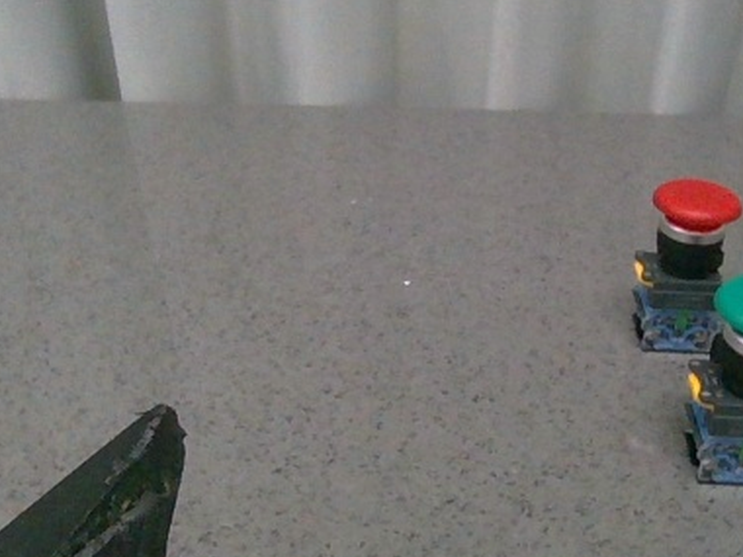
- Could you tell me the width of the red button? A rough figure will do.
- around 4 cm
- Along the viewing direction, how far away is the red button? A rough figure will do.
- around 34 cm
